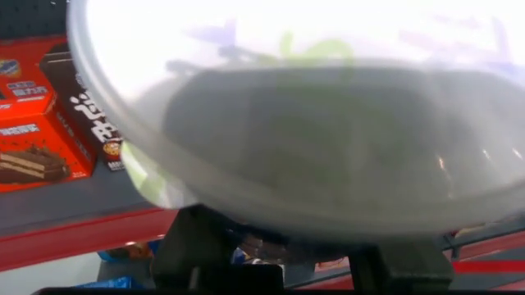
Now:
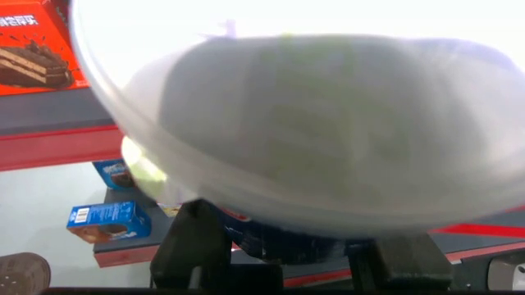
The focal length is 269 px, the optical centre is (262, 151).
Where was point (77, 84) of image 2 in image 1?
[74, 176]
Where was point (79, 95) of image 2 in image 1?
[76, 187]
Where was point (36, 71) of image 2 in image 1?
[35, 169]
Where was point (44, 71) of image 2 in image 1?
[43, 168]
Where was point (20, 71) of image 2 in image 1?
[20, 170]
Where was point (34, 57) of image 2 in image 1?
[33, 158]
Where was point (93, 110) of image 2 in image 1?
[89, 202]
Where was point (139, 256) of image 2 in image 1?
out of view
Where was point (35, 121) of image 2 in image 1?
[32, 219]
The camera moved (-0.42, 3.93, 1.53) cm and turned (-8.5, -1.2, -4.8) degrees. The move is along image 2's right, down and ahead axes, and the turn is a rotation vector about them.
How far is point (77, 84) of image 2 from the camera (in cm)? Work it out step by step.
In image 1: (74, 176)
Lens distortion: small
Without the rotation = (74, 176) rotated by (8.5, 1.2, 4.8) degrees = (82, 121)
Parallax in y = 121 - 84 = 37 px
Pixels from centre = 121 - 151 = -30 px
Depth = (focal length × move down - pixels from centre × move ahead) / parallax = (269 × 3.93 - (-30) × 1.53) / 37 = (1057.17 - (-45.9)) / 37 = 1103.07 / 37 = 29.8 cm
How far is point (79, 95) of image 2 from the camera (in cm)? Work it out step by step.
In image 1: (76, 187)
Lens distortion: small
Without the rotation = (76, 187) rotated by (8.5, 1.2, 4.8) degrees = (84, 132)
Parallax in y = 132 - 95 = 37 px
Pixels from centre = 132 - 151 = -19 px
Depth = (focal length × move down - pixels from centre × move ahead) / parallax = (269 × 3.93 - (-19) × 1.53) / 37 = (1057.17 - (-29.07)) / 37 = 1086.24 / 37 = 29.4 cm
